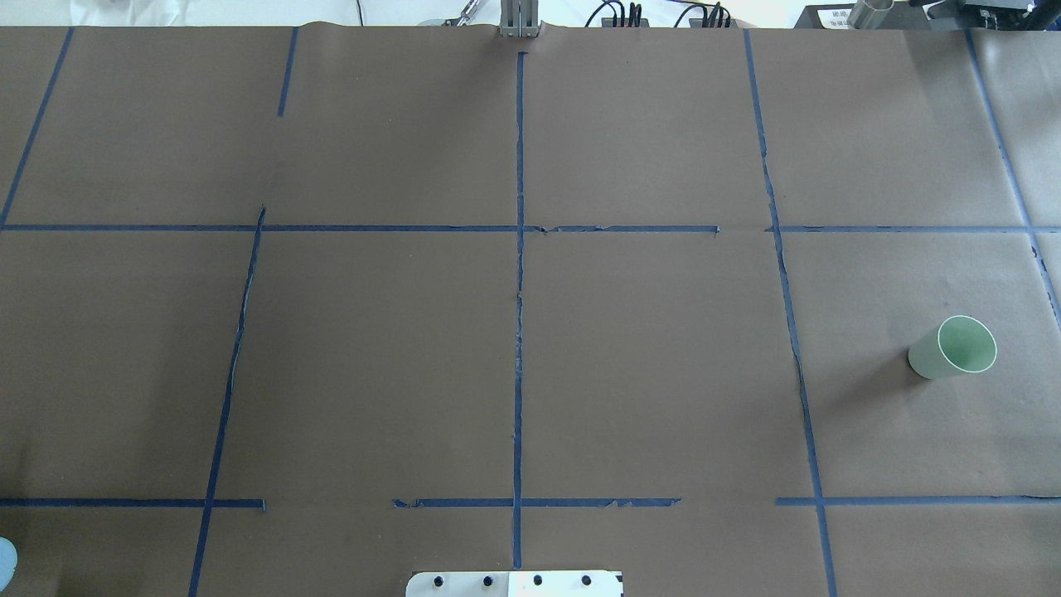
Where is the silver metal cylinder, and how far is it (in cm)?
(864, 14), 107.6 cm
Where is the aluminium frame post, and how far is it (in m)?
(519, 18), 0.989 m
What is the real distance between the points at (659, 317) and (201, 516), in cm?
67.7
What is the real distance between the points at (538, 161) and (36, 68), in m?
0.88
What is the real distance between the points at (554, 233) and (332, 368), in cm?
38.5
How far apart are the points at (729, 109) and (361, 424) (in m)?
0.78
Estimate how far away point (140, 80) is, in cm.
98.5
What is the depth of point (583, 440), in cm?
78.8
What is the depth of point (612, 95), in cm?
98.9
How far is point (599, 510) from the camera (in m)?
0.76
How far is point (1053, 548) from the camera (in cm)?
74.4
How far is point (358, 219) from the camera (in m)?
0.90
